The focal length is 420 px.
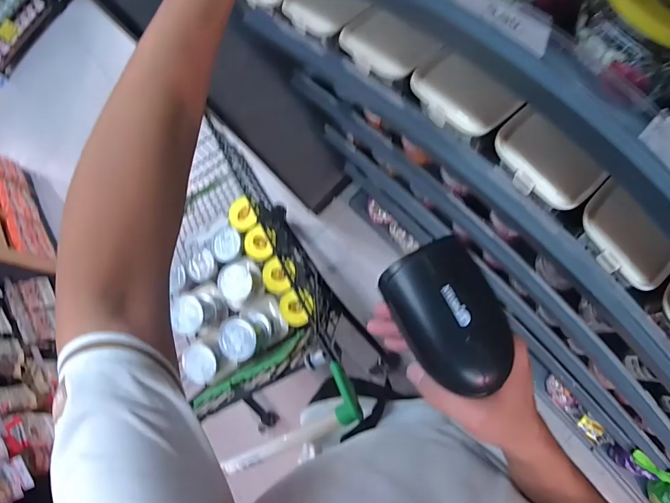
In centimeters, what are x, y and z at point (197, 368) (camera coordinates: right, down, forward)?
(-31.2, 25.3, 88.3)

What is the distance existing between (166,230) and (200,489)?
6.09 inches

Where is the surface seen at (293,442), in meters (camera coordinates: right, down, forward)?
(-0.067, 0.285, 0.586)

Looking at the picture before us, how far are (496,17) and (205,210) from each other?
3.696ft

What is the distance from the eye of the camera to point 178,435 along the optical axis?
0.197 m

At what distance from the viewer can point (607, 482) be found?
1201 millimetres

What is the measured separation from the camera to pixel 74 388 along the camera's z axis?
6.74 inches

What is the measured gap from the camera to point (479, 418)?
0.248 meters

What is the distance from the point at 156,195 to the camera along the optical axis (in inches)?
9.14

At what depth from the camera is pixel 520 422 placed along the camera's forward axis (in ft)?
0.865

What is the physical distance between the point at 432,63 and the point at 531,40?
8.45 inches

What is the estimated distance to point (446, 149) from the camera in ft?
1.569

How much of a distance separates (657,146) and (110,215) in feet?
1.067

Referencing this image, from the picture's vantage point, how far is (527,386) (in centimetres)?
26.5

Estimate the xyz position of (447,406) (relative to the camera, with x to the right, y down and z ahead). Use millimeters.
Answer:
(72, 100, 253)

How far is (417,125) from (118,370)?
42.8cm

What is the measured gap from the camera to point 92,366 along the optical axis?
0.182 metres
